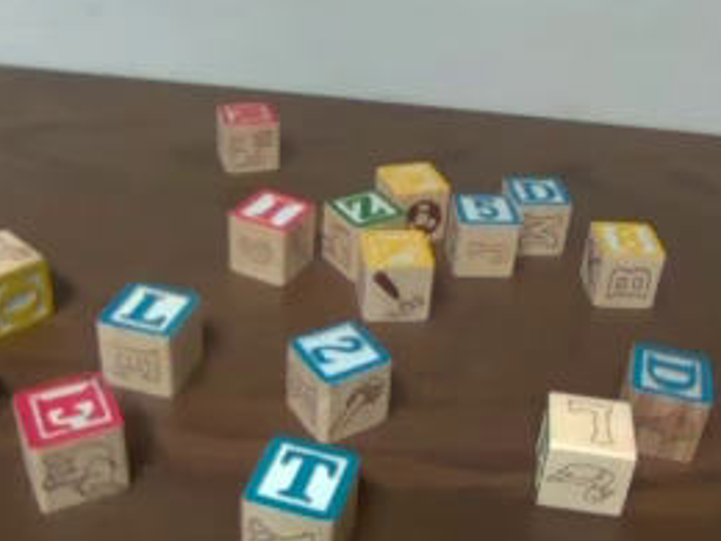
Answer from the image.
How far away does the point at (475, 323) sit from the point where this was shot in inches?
16.2
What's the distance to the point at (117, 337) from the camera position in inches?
13.7
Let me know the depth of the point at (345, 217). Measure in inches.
16.7
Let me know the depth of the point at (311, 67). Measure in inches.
24.2
